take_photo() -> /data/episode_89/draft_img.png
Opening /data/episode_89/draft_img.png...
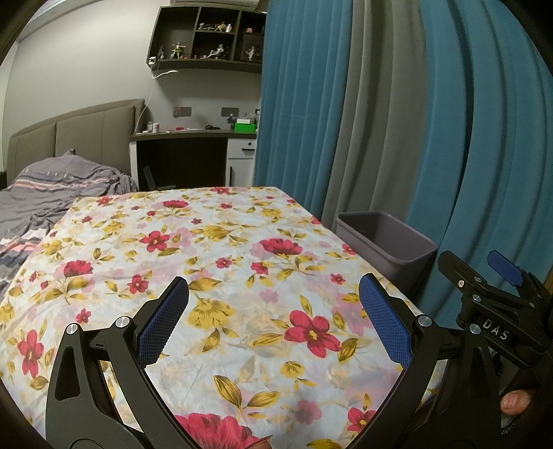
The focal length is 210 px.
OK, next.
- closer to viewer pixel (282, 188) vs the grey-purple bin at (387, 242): grey-purple bin at (387, 242)
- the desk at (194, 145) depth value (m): 1.506
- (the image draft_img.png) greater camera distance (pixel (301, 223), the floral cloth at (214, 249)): pixel (301, 223)
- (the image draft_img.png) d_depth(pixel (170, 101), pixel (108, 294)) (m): 1.267
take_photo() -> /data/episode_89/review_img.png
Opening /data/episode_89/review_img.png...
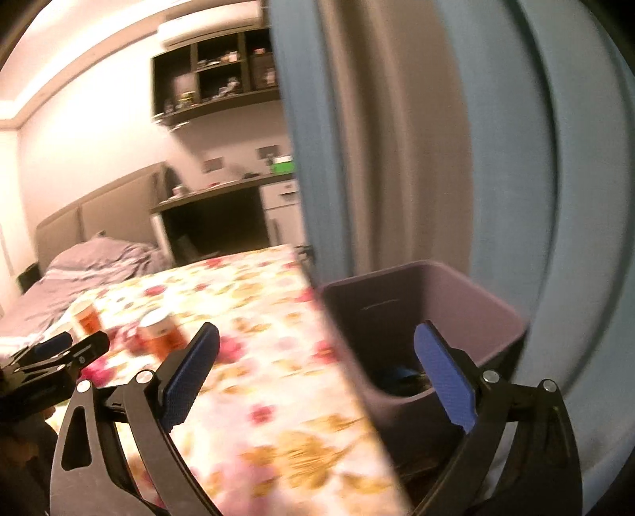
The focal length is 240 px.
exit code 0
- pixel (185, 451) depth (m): 0.169
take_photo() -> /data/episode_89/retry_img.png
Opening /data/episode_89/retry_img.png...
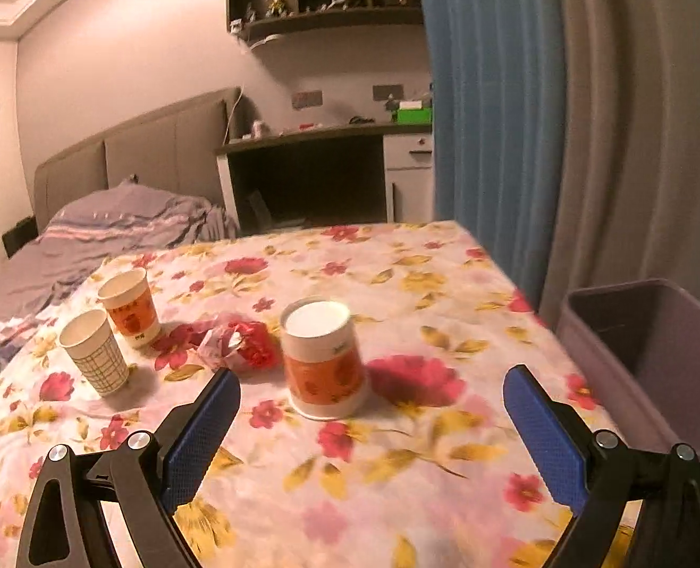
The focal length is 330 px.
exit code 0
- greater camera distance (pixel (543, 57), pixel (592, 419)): pixel (543, 57)
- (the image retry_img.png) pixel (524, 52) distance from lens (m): 0.427
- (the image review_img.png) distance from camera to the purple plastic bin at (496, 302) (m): 0.265
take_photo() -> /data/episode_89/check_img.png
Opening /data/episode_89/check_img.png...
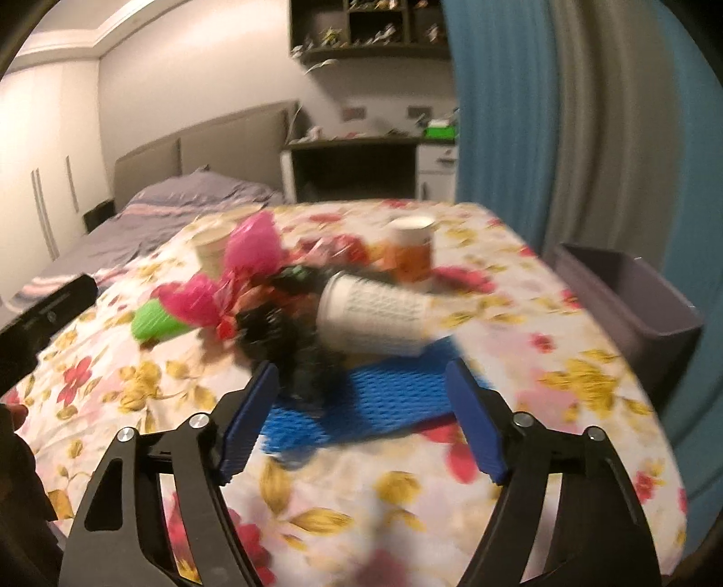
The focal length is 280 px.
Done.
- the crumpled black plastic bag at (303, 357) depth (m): 0.177
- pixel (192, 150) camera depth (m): 1.553
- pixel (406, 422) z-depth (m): 0.169
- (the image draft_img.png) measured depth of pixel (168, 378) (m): 0.158
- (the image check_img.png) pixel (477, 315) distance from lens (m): 0.279
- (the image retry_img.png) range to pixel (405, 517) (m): 0.165
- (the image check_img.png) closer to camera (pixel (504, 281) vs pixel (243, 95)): pixel (504, 281)
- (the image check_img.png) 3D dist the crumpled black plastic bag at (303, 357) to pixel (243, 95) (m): 2.171
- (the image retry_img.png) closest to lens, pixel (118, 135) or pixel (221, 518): pixel (221, 518)
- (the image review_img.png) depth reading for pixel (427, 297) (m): 0.412
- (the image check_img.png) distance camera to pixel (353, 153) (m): 1.516
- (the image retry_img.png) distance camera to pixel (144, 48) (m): 1.341
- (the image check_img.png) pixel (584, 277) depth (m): 0.278
